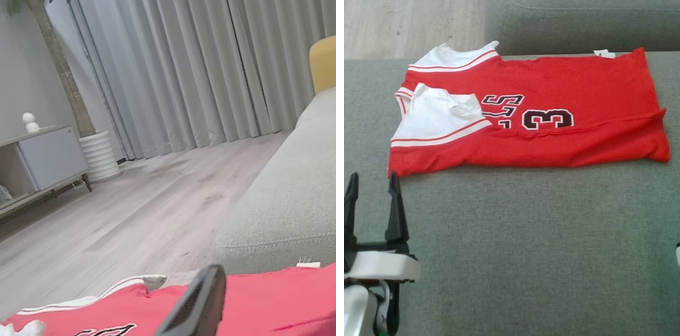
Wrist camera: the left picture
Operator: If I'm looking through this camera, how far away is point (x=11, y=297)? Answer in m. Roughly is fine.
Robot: 1.7
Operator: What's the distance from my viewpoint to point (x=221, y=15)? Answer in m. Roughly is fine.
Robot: 3.7
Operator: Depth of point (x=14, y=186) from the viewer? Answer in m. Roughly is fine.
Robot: 2.9
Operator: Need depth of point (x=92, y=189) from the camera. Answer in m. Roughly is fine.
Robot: 3.4
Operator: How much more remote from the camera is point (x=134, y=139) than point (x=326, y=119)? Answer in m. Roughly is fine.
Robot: 2.9
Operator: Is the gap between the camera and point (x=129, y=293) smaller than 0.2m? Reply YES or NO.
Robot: NO
